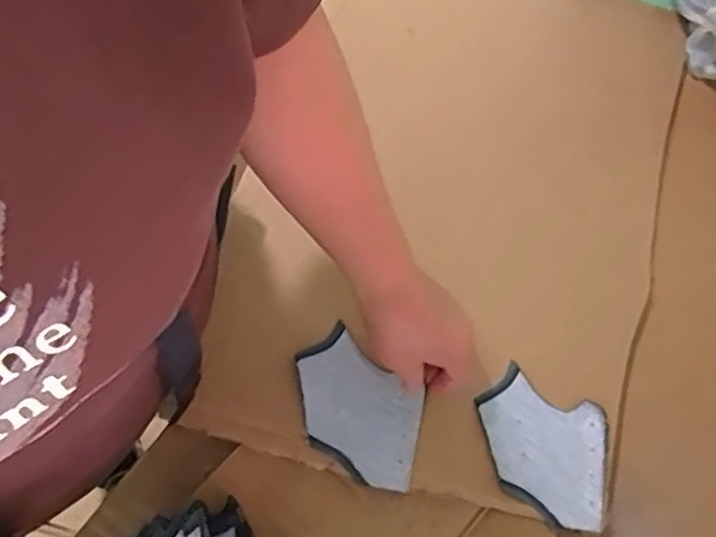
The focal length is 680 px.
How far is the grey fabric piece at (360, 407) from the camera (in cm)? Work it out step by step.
Endpoints: (295, 358), (414, 454)
True span ≈ 12.7 cm
Span in pixels = sqrt((414 - 295)^2 + (454 - 358)^2) = 153 px
Depth = focal length * true span / span in pixels = 680 * 12.7 / 153 = 56.4 cm
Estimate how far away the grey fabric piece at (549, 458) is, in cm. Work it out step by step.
Endpoints: (510, 362), (600, 533)
True span ≈ 16.3 cm
Span in pixels = sqrt((600 - 510)^2 + (533 - 362)^2) = 193 px
Depth = focal length * true span / span in pixels = 680 * 16.3 / 193 = 57.4 cm
